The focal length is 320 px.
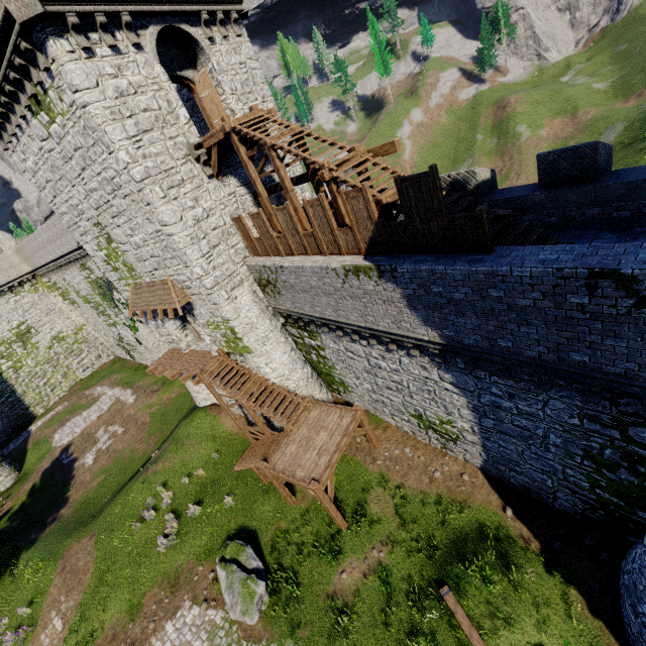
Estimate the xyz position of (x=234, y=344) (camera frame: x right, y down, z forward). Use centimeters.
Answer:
(-467, 115, 1708)

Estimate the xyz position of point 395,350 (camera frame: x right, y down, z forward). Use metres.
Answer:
(2.81, 1.08, 12.55)

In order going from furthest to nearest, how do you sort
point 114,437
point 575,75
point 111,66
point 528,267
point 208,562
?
point 575,75 → point 114,437 → point 208,562 → point 111,66 → point 528,267

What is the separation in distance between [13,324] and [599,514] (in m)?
49.5

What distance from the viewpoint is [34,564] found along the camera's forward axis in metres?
18.5

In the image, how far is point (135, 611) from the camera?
48.9 ft

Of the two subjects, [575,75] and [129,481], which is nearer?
[129,481]

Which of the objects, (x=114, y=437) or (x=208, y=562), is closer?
(x=208, y=562)

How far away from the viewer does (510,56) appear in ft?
213

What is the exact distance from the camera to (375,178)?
396 inches

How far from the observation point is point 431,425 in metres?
14.1

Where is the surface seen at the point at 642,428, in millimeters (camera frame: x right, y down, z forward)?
(7348, 2426, 7430)

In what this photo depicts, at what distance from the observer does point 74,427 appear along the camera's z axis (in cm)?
3081

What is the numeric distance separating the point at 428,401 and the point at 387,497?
16.4 ft

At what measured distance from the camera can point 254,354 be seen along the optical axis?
667 inches

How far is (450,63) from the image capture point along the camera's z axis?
67750 millimetres

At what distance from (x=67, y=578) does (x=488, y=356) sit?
911 inches

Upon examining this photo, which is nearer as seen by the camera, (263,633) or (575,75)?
(263,633)

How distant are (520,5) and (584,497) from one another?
87041 millimetres

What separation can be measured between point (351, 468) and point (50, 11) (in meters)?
20.5

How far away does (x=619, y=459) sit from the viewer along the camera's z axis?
8398mm

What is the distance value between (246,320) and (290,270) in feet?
13.6

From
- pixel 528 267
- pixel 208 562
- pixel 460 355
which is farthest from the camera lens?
pixel 208 562
